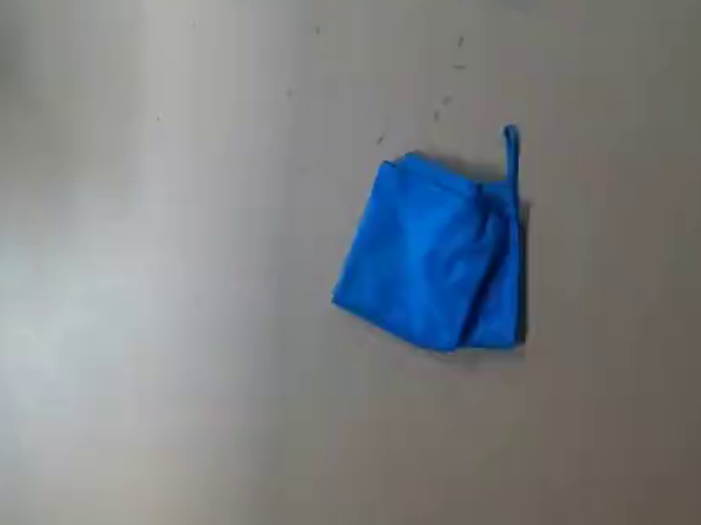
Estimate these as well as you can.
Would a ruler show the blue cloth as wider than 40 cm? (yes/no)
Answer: No
